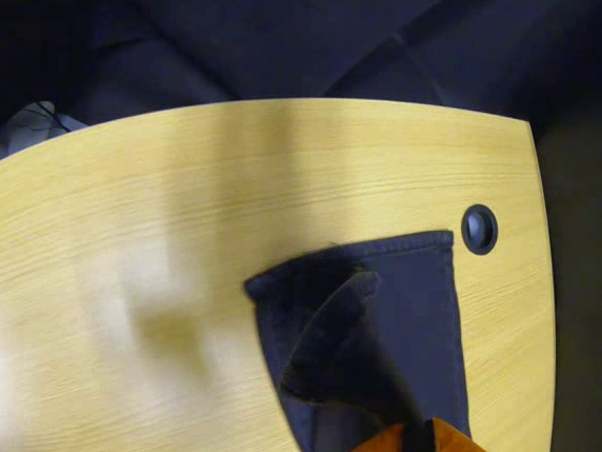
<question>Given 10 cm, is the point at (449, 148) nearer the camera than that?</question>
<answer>no</answer>
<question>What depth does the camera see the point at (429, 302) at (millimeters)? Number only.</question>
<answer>272</answer>
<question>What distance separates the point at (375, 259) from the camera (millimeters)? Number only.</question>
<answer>256</answer>
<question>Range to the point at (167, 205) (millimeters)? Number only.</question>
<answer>218</answer>
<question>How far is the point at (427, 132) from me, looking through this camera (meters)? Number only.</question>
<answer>0.297</answer>
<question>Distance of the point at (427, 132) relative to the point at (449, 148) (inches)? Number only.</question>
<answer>1.2</answer>
